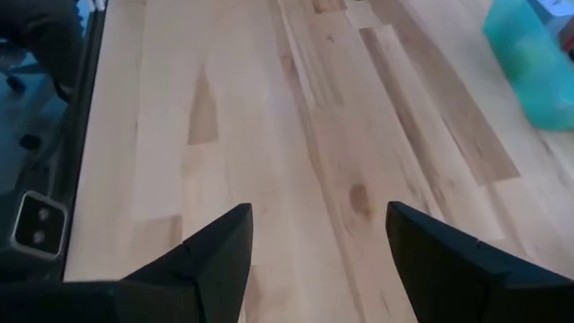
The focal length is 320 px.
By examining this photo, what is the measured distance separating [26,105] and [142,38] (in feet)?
4.68

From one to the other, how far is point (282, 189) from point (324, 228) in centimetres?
5.1

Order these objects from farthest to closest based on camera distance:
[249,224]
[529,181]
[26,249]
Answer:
[529,181]
[26,249]
[249,224]

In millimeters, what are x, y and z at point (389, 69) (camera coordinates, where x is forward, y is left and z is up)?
(354, -117, 105)

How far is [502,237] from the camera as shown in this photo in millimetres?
255

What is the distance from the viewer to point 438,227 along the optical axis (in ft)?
0.27

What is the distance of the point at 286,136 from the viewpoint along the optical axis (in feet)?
1.03

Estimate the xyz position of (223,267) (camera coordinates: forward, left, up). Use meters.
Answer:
(0.074, 0.015, -0.025)

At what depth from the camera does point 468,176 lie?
0.28 m

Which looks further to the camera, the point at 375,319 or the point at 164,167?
the point at 164,167

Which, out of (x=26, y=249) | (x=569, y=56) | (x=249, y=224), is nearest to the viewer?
(x=249, y=224)

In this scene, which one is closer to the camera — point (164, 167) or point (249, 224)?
point (249, 224)

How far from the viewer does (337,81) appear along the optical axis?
0.35m

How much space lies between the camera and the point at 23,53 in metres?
1.04

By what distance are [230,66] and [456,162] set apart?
26.1 centimetres

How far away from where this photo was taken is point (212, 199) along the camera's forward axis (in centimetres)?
28.3

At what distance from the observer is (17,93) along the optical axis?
1.46 metres

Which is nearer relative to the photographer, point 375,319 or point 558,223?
point 375,319

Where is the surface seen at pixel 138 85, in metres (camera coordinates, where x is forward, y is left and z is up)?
(0.354, 0.166, 0.085)

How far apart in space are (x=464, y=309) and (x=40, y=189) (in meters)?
0.31

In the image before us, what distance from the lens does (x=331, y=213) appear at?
10.69 inches

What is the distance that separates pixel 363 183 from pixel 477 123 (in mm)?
141

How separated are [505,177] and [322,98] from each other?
0.625ft
